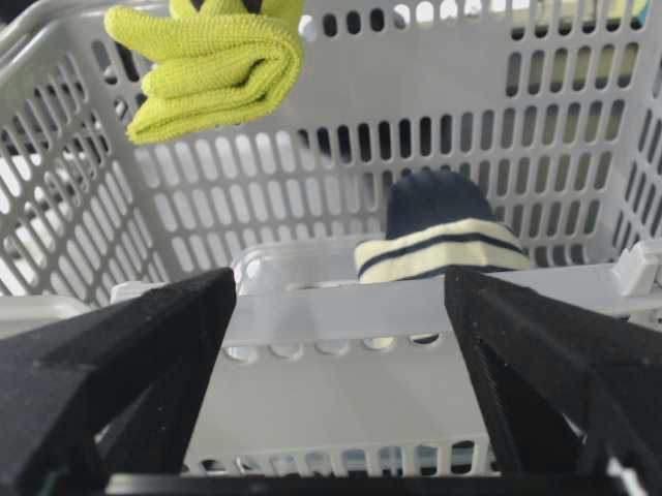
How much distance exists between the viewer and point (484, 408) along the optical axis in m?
0.13

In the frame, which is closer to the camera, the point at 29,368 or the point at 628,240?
the point at 29,368

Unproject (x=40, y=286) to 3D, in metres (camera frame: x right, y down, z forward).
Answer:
(-0.162, 0.017, 0.380)

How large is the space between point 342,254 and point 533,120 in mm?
174

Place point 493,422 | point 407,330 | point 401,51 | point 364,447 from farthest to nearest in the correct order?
1. point 401,51
2. point 364,447
3. point 407,330
4. point 493,422

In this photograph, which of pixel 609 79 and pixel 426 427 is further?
pixel 609 79

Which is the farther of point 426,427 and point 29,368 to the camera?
point 426,427

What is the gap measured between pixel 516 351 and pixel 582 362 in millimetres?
22

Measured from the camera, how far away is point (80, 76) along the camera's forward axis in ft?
1.49

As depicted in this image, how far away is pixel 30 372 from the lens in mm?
85

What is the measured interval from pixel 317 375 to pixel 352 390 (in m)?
0.02

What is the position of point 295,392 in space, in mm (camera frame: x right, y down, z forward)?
(-13, 55, 273)

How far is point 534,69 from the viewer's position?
0.47 metres

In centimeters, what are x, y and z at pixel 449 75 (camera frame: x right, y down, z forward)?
(8.4, -12.5, 46.2)

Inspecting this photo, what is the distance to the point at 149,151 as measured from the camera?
50.8 cm

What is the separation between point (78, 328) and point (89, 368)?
18mm

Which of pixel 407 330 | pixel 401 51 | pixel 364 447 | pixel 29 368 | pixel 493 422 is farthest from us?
pixel 401 51

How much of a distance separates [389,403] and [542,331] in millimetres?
185

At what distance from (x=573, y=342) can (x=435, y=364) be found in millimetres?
166

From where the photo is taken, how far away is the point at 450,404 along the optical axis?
0.28 m

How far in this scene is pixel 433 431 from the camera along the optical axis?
29.7cm

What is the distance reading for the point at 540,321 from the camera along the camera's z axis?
0.346 ft

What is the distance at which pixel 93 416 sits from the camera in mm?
87
